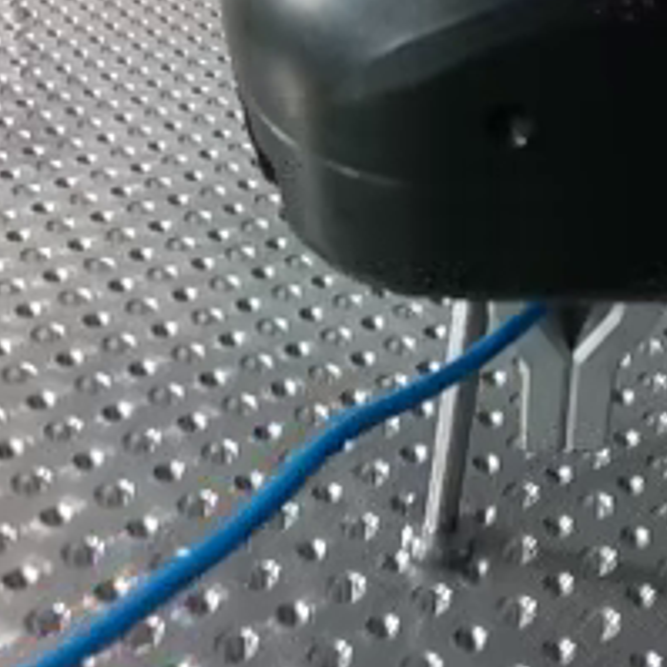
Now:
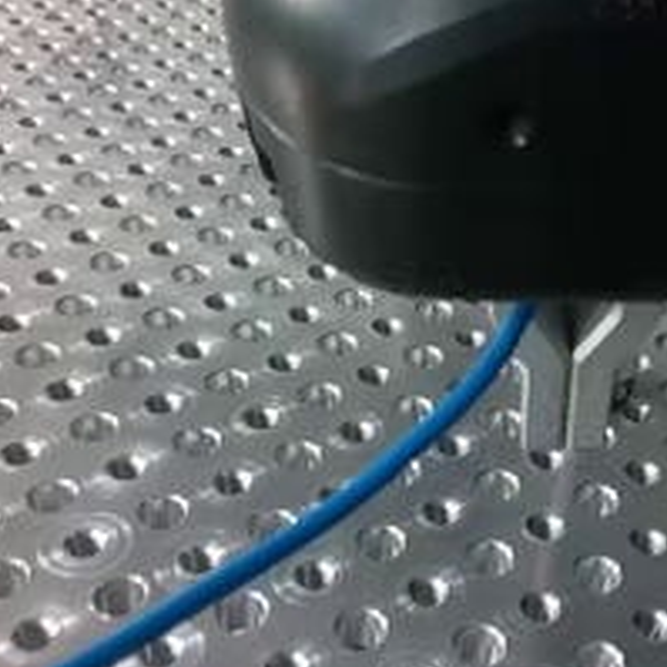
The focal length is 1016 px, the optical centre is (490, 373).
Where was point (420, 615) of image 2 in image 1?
out of view
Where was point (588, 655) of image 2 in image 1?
out of view
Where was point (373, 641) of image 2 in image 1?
out of view
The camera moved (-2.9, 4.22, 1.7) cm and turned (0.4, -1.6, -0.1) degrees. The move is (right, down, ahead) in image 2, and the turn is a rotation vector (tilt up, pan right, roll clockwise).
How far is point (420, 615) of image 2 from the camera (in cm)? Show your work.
In image 1: out of view, so can't triangulate
Depth by eye ≈ 17.4 cm
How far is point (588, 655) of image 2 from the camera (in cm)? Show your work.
In image 1: out of view, so can't triangulate
Depth by eye ≈ 17.1 cm
